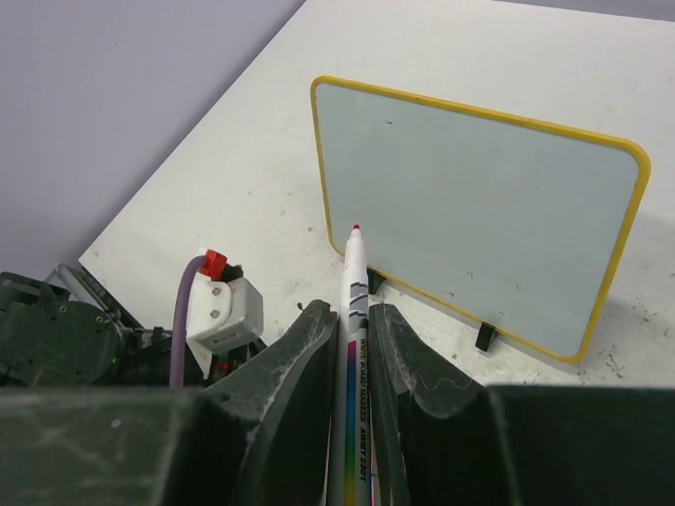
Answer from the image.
Q1. At what distance from the camera does pixel (388, 130) appear?
A1. 39.7 cm

Q2. Estimate, in the real 3D scene, the distance from pixel (388, 130) to pixel (218, 377).
A2. 24.5 cm

Q3. How far away from the viewer does the white marker at (354, 316) sit?
A3. 13.9 cm

Q4. Estimate how far from the lens pixel (608, 39) is.
A4. 57.0 cm

Q5. How far do you reckon pixel (270, 164) is from pixel (641, 189)?
A5. 52.7 cm

Q6. I want the depth gap: how far behind pixel (218, 377) is pixel (270, 164)?
A6. 37.0 cm

Q7. closer one? pixel (115, 83) / pixel (364, 417)
A7. pixel (364, 417)

Q8. Check whether the distance from the camera to pixel (641, 189) is below 40 cm.
A8. yep

